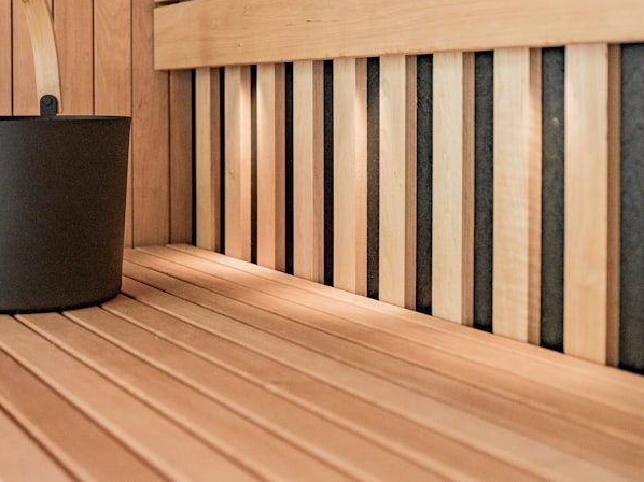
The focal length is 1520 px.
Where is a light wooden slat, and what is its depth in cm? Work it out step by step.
Location: (590, 204)
Edge pixels: (590, 45), (590, 359)
Size in pixels = 359 - 45 = 314 px
Real size: about 26.4 cm
Distance = focal length * real size / size in pixels = 1520 * 26.4 / 314 = 127.8 cm
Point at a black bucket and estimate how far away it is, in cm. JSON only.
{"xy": [15, 178], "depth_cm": 139.6}
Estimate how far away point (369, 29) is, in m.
1.479
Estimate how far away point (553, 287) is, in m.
1.330
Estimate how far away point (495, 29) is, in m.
1.330
